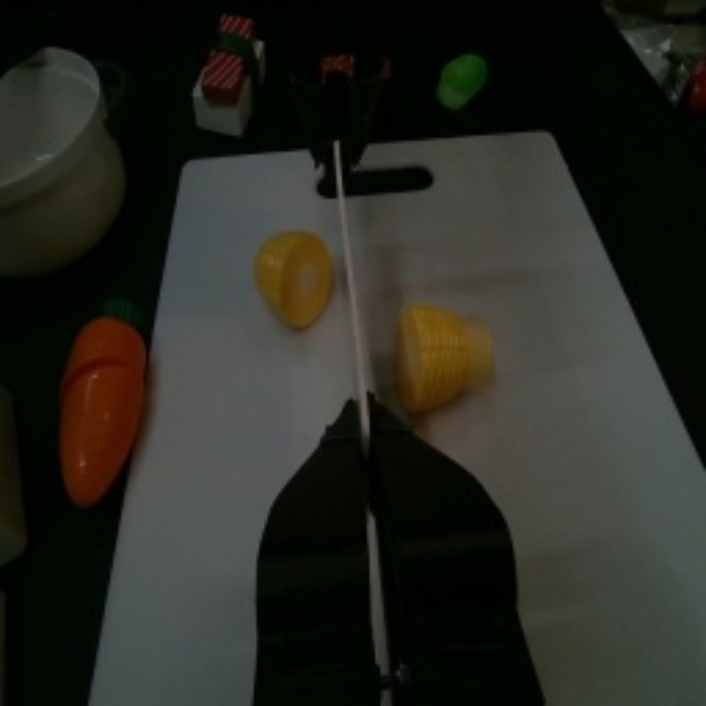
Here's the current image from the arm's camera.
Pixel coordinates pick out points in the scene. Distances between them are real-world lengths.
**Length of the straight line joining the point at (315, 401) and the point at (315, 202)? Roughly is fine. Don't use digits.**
fourteen centimetres

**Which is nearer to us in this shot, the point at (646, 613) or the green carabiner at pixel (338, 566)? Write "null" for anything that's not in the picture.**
null

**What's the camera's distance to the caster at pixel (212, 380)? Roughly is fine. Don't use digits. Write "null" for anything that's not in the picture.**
null

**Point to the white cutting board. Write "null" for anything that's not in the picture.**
(580, 390)

